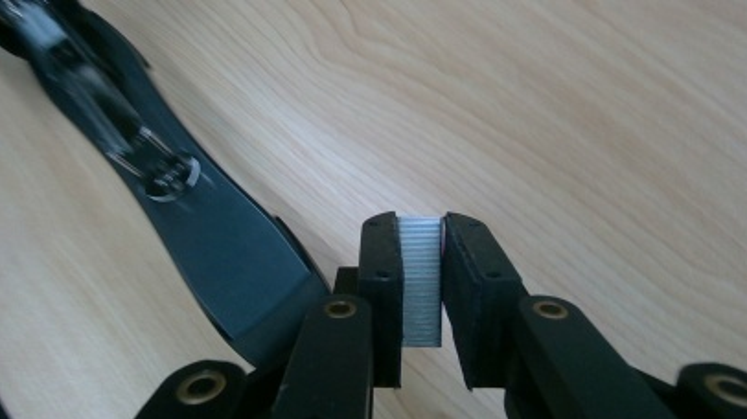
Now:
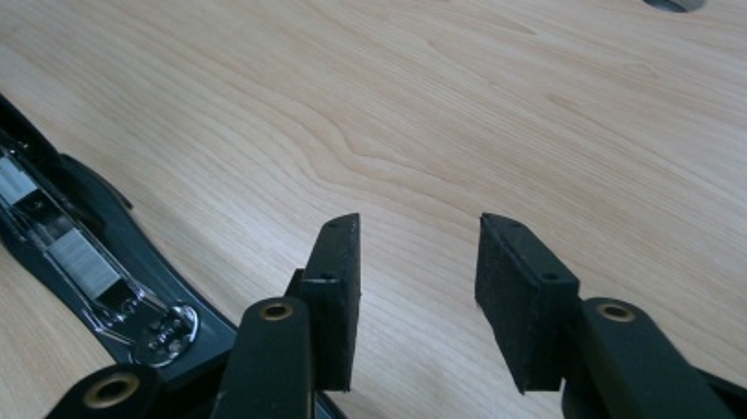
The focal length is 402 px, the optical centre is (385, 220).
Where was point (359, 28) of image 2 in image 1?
out of view
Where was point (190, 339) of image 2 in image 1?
[191, 183]
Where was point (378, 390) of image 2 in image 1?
[345, 245]
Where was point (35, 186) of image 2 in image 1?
[65, 36]
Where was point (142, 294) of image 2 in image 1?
[149, 133]
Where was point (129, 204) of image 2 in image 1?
[148, 65]
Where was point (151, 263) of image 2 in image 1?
[162, 116]
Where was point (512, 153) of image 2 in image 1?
[514, 49]
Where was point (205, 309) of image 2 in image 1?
[208, 163]
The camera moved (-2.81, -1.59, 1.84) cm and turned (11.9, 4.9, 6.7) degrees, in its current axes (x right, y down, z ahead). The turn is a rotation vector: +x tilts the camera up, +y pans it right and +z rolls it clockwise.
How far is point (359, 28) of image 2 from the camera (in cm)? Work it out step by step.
Same point in image 1: out of view, so can't triangulate
Depth ≈ 28.9 cm
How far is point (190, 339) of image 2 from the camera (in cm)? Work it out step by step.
Same point in image 1: (191, 183)
Lens distortion: small
Corrected for the turn = (191, 183) rotated by (-11.9, -4.9, -6.7) degrees = (147, 293)
Disparity in y = 293 - 339 = -46 px
Pixels from centre = 293 - 220 = 73 px
Depth = (focal length * move down - pixels from centre * move ahead) / disparity = (402 * (-1.59) - 73 * 1.84) / (-46) = (-639.18 - 134.32) / (-46) = -773.5 / (-46) = 16.8 cm
